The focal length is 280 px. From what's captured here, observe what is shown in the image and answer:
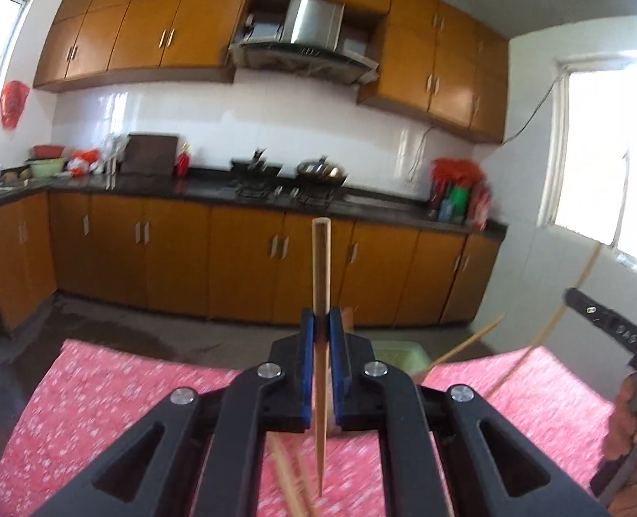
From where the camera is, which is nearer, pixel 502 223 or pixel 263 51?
pixel 263 51

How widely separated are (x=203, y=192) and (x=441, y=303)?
1.654 meters

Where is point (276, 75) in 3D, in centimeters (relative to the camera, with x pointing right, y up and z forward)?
(-29.4, 124.9, 161.3)

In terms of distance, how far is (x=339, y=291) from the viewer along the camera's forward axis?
5.307ft

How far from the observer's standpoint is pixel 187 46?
1135 millimetres

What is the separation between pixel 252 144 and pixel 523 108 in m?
2.012

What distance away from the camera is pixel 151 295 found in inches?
55.73

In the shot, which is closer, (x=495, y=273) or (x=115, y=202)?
(x=115, y=202)

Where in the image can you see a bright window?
(619, 140)

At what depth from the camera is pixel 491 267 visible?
5.843ft

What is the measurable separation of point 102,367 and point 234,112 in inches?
69.68

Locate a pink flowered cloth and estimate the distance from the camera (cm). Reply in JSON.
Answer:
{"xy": [103, 383], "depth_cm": 32.2}

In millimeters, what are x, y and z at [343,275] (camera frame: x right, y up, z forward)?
(142, -95, 1582)

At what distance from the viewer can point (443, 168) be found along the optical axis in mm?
1918

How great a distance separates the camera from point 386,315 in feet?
5.733

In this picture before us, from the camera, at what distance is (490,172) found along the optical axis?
1855mm

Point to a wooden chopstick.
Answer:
[321, 269]

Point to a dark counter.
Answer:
[212, 188]

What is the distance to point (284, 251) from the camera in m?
1.467

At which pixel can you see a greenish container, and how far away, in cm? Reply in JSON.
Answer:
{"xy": [398, 353], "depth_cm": 37.4}

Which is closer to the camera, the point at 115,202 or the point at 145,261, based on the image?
the point at 115,202

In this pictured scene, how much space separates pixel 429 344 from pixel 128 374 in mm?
1756
